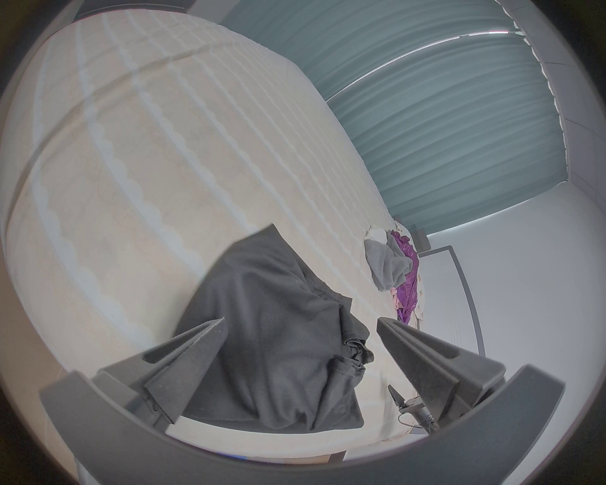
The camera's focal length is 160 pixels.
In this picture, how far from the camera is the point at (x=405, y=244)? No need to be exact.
58 cm
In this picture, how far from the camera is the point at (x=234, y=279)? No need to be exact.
14 cm
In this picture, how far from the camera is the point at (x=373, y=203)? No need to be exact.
82 cm
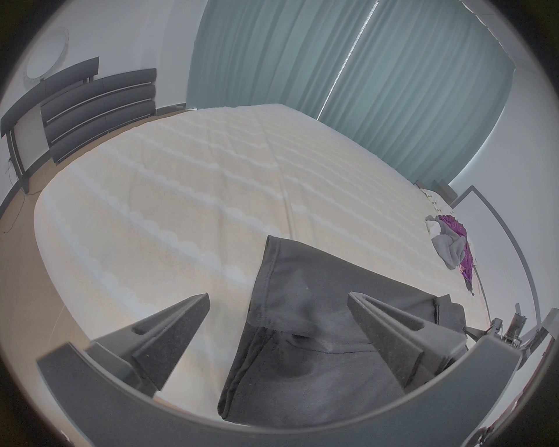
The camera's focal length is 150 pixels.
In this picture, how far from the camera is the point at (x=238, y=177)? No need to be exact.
25 cm
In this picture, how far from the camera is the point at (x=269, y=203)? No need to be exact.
23 cm
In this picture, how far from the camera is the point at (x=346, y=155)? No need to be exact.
61 cm
